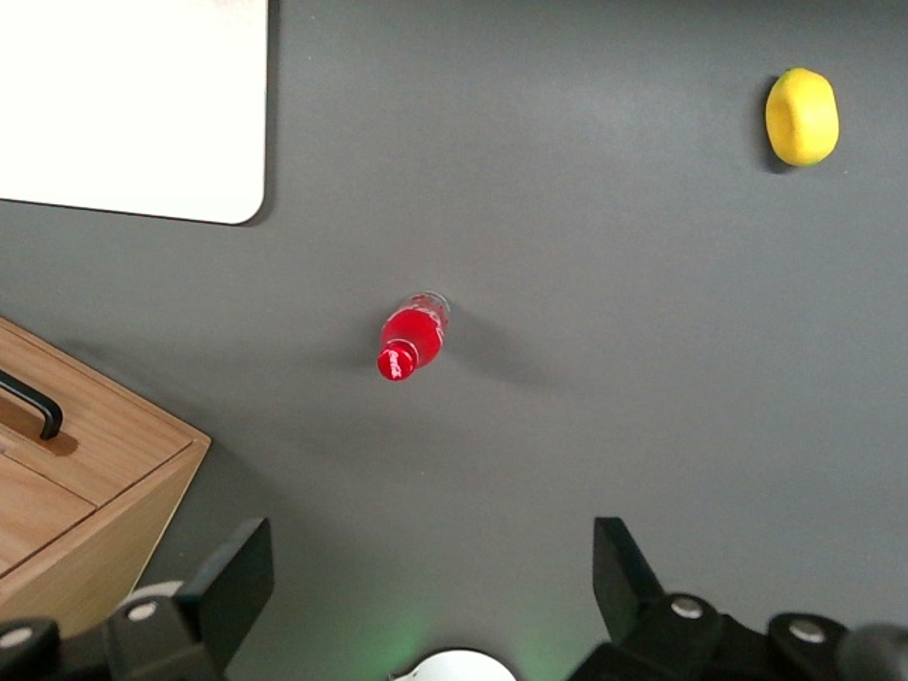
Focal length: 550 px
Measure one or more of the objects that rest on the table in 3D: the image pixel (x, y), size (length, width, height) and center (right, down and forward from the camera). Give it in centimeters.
1. red soda bottle: [413, 335], [4.5, 4.3, 19.3], [-3.0, -1.4, 49.4] cm
2. yellow lemon: [802, 125], [8.4, 4.7, 5.1], [31.7, -20.6, 50.0] cm

